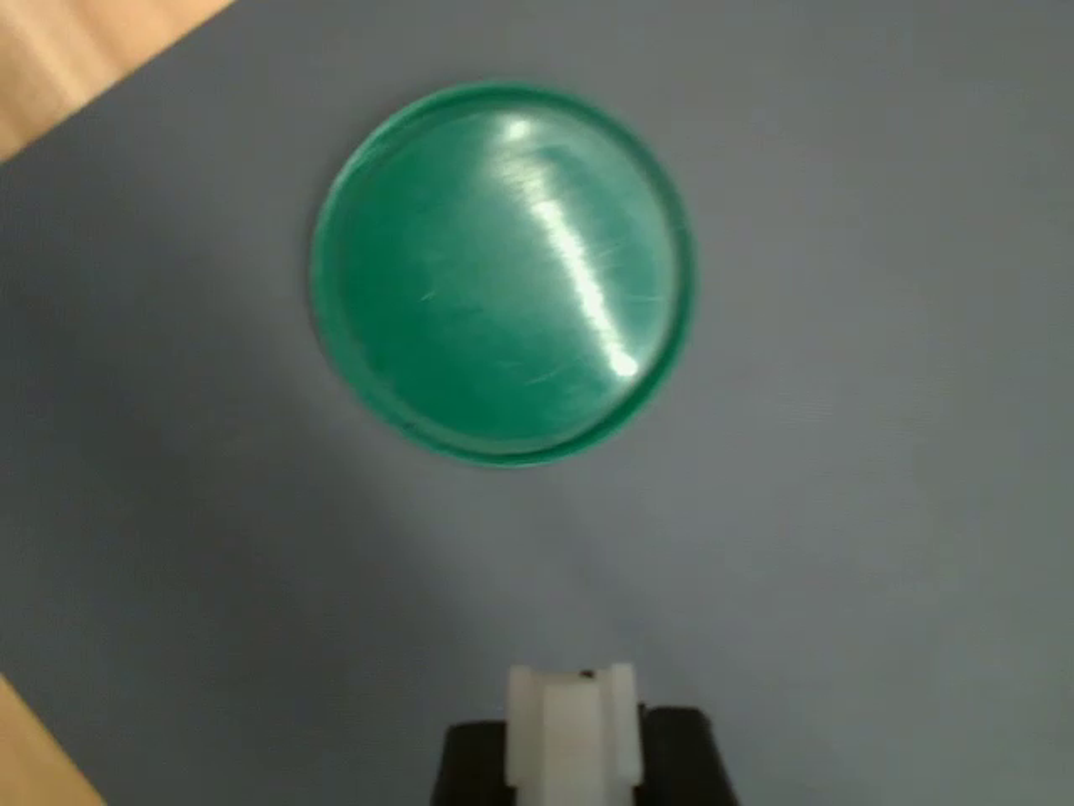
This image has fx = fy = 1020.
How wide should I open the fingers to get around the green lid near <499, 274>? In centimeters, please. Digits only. 9.0
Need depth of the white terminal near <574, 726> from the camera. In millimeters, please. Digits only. 106
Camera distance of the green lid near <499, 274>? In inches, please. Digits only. 9.5
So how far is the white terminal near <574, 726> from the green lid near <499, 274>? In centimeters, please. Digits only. 15.0
